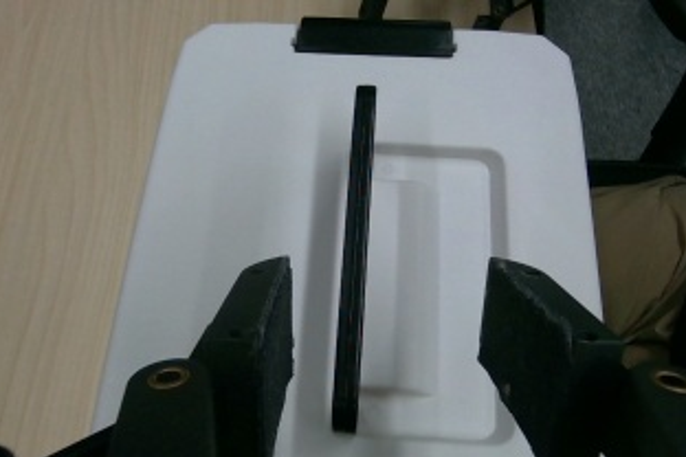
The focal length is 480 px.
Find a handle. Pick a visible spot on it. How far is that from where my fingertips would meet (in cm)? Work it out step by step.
Where the fingertips would meet: at (388, 295), depth ≈ 11.4 cm
Handle: at (355, 253), depth ≈ 15.8 cm
Ahead = object depth − fingertip depth = 15.8 − 11.4 = 4.4 cm
Right of the fingertips ≈ -0.7 cm
Down from the fingertips ≈ -1.1 cm
Straight-line distance = √(ahead² + right² + down²) = √(4.4² + (-0.7)² + (-1.1)²) = 4.6 cm
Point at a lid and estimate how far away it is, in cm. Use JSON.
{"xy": [245, 165], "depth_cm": 19.4}
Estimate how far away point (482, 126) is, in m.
0.196
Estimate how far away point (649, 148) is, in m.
0.582
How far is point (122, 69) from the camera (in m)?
0.387
